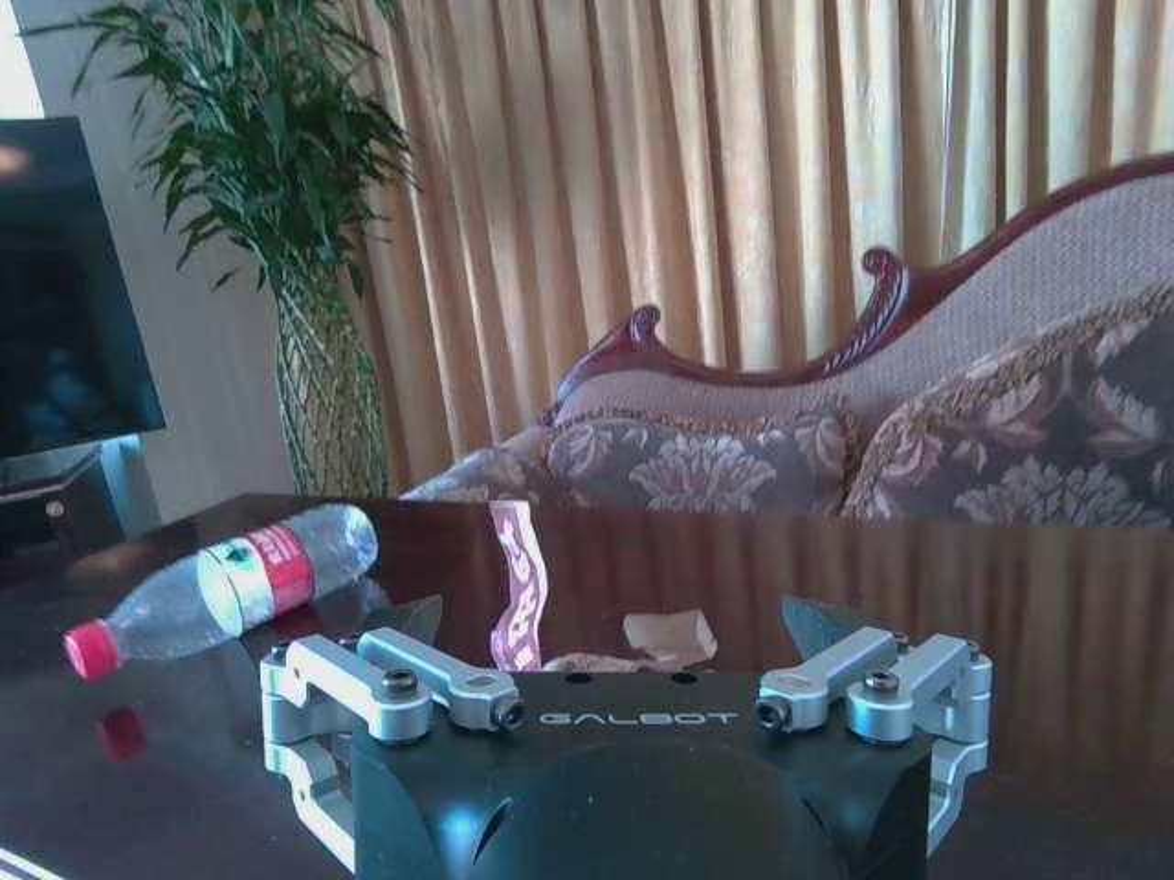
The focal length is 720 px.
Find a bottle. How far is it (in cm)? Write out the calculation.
Location: (222, 583)
Edge pixels: (202, 551), (240, 634)
Size in the image = sqrt((240 - 202)**2 + (634 - 551)**2) = 91 px
True size ~ 6.3 cm
Depth = focal length * true size / size in the image = 720 * 6.3 / 91 = 49.8 cm
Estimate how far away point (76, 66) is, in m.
2.321
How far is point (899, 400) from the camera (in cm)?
154.0
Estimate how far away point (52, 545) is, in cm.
212.2
